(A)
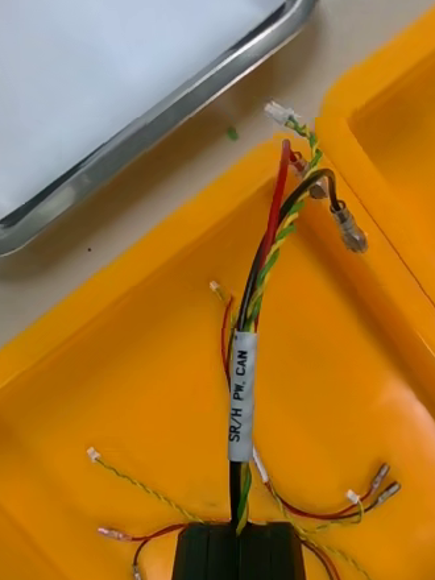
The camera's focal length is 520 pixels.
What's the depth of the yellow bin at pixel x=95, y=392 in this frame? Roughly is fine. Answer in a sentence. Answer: The yellow bin at pixel x=95, y=392 has a depth from the camera of 33 cm.
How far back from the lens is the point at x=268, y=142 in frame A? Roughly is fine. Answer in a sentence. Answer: In camera coordinates, the point at x=268, y=142 in frame A has a depth of 24 cm.
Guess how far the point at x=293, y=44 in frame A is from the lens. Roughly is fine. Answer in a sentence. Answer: The estimated depth of the point at x=293, y=44 in frame A from the camera is 30 cm.
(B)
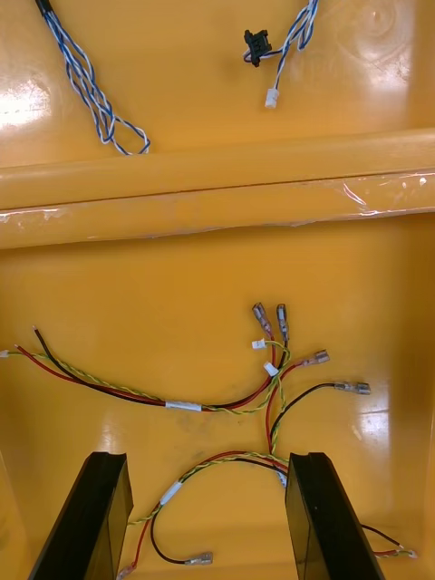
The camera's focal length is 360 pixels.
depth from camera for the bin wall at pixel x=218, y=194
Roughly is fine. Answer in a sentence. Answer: From the viewpoint of this photo, the bin wall at pixel x=218, y=194 is 14 cm away.
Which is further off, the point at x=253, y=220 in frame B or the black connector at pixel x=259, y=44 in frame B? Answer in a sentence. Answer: Between the black connector at pixel x=259, y=44 in frame B and the point at x=253, y=220 in frame B, the one that lies farther from the camera is the black connector at pixel x=259, y=44 in frame B.
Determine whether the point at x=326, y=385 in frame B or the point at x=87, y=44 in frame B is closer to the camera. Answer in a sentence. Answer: Between the point at x=326, y=385 in frame B and the point at x=87, y=44 in frame B, the lens is nearest to the point at x=87, y=44 in frame B.
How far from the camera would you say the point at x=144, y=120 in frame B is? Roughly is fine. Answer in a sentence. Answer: The camera's distance to the point at x=144, y=120 in frame B comes out to 19 cm.
